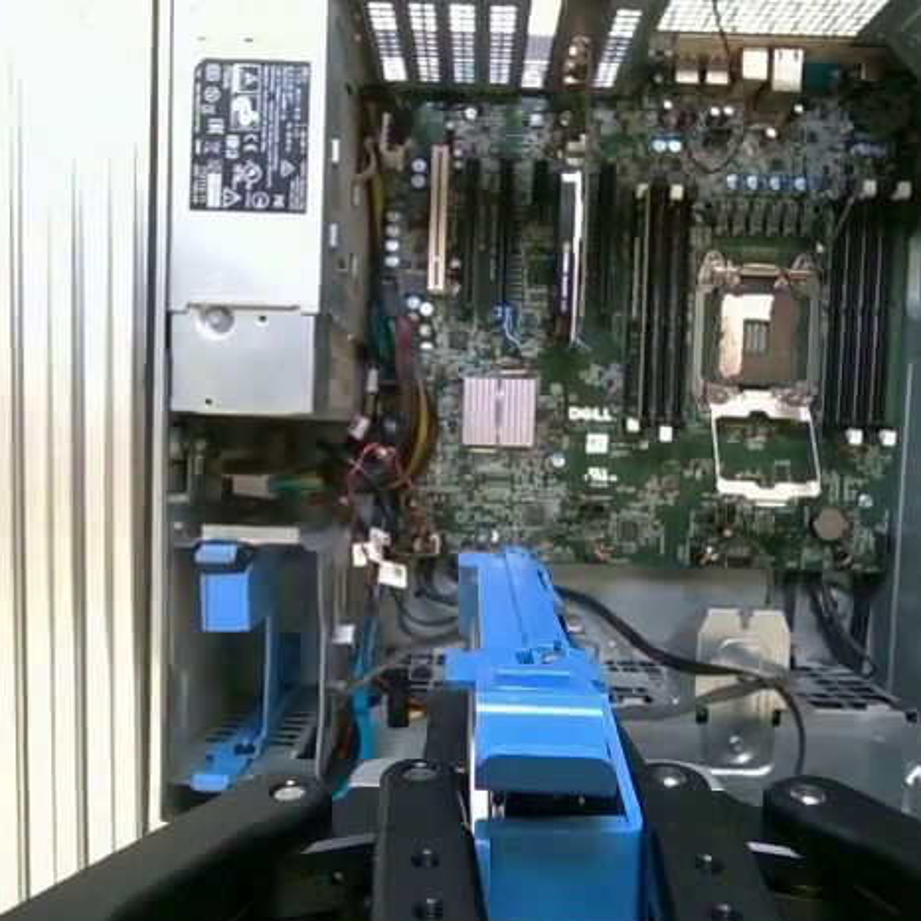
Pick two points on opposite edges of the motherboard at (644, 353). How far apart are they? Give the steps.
Physical size ≈ 29.1 cm
Opposite edges: (643, 562), (647, 90)
Size in the image = sqrt((647 - 643)^2 + (562 - 90)^2) = 472 px
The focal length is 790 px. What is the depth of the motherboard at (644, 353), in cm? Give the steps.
Depth = focal length * physical size / size in the image = 790 * 29.1 / 472 = 48.7 cm
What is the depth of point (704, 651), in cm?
41.1
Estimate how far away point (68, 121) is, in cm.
50.4
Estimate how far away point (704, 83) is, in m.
0.468
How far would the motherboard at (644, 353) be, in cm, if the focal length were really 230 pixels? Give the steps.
Depth = focal length * physical size / size in the image = 230 * 29.1 / 472 = 14.2 cm
